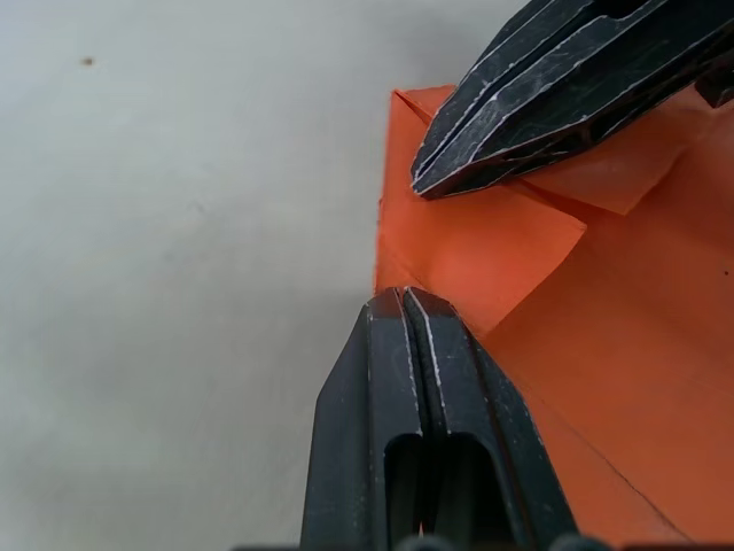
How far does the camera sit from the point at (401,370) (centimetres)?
Its depth is about 6.4 cm.
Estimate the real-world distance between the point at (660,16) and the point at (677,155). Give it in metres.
approx 0.052 m
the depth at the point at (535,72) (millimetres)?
That's 88 mm.
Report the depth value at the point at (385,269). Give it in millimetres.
Around 114 mm.
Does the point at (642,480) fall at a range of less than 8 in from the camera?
Yep.
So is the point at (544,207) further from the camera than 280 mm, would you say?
Nope.
